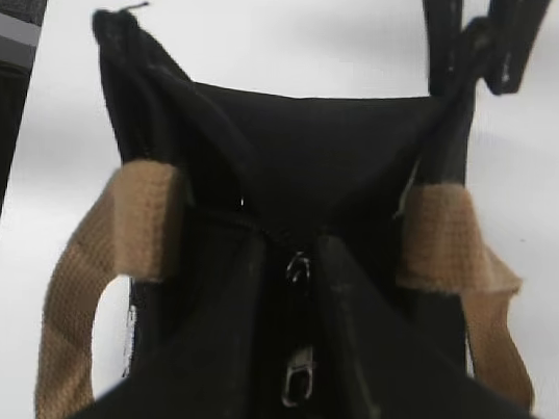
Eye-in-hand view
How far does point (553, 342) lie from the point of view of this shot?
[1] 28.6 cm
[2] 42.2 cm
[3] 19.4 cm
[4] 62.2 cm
[1]
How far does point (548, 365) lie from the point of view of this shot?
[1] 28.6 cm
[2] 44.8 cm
[1]
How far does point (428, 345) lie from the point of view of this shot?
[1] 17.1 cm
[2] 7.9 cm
[2]
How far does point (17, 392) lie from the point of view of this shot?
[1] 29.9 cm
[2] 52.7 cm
[1]
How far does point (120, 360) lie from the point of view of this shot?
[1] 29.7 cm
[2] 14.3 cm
[1]
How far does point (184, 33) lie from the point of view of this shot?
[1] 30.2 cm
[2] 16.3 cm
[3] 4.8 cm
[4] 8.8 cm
[1]
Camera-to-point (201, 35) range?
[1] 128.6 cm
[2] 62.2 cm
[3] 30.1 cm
[3]
